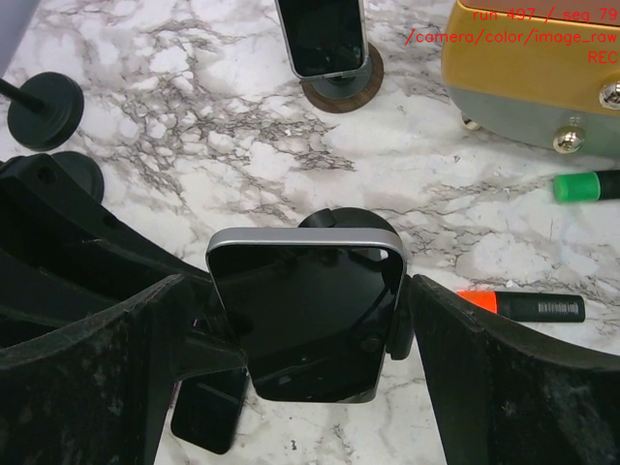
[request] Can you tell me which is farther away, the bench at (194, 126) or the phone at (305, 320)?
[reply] the bench
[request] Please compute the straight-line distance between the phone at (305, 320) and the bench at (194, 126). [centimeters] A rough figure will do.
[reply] 38 cm
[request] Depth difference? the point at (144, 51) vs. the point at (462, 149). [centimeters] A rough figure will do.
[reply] 12 cm
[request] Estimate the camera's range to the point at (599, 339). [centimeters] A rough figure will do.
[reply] 33 cm
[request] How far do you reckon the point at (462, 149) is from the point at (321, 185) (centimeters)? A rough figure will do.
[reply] 15 cm
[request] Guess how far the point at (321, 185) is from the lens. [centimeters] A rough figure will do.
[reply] 41 cm
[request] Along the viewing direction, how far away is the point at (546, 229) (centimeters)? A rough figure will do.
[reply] 36 cm
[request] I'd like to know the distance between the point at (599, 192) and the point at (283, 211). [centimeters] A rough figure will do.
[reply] 30 cm
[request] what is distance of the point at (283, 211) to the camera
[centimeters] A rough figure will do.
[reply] 42 cm
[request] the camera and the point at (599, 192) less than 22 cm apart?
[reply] no
